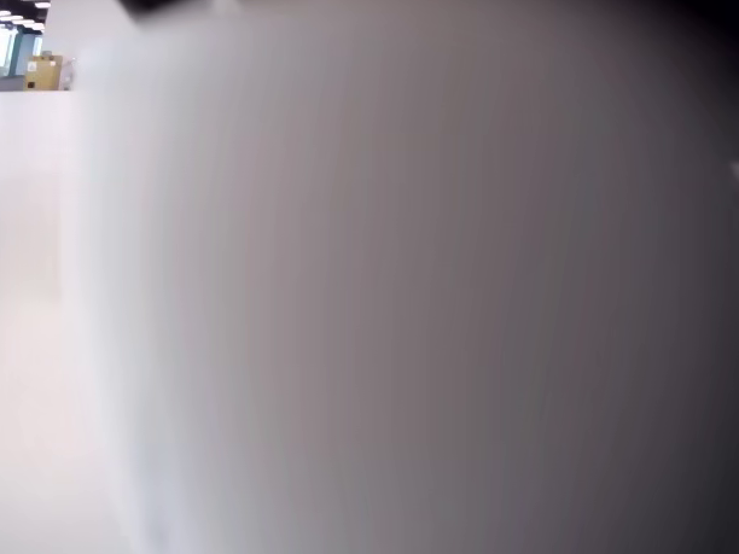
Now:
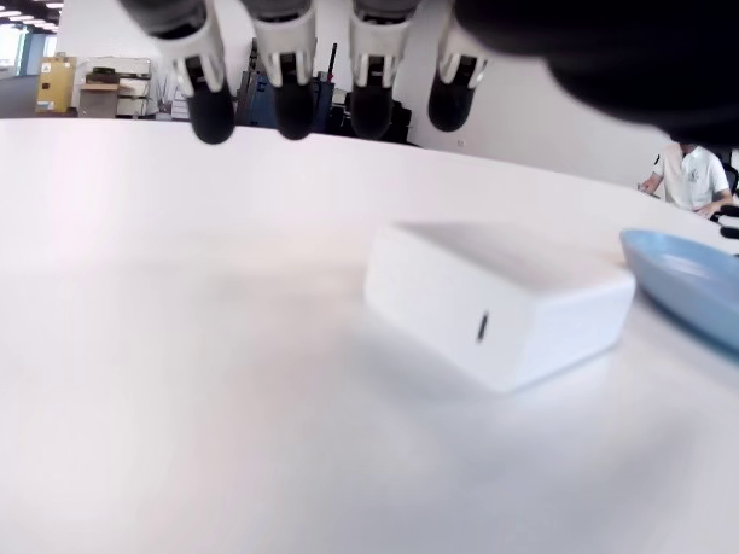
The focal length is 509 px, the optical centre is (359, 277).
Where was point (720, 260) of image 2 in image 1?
out of view
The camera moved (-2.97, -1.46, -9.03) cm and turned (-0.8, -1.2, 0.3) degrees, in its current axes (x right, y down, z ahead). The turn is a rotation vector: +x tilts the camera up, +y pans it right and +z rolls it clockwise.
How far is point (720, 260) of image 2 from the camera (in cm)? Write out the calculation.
In image 1: out of view, so can't triangulate
Depth ~ 26.3 cm
